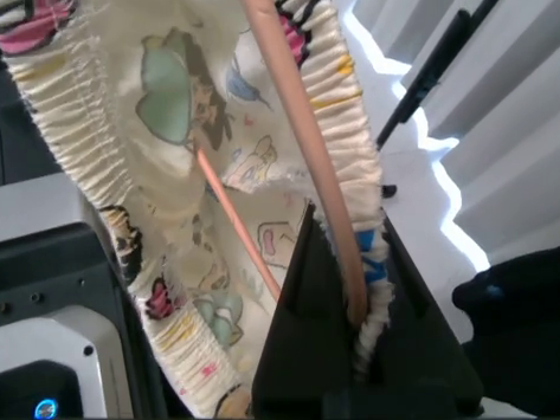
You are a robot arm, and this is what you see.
[request] The spot at x=44, y=191: less than 0.6 m from camera?
[reply] yep
[request] Distance of the spot at x=486, y=328 from camera < 0.4 m?
[reply] nope
[request] what is distance between the spot at x=416, y=51 and the spot at x=502, y=183
A rough figure will do. Reply in plain English.
[reply] They're about 0.56 m apart.
[request] Depth of the spot at x=528, y=238 from the viewer? A rough figure will do. Reply in plain English.
[reply] Looks like 0.99 m.
[request] How far into the scene is the spot at x=502, y=183, counting from the camera? A rough figure will do. Reply in plain English.
[reply] Approximately 1.03 m.
[request] Please tell me the depth of the spot at x=539, y=57 as seen from the camera. A rough figure will do. Reply in plain English.
[reply] Approximately 0.93 m.
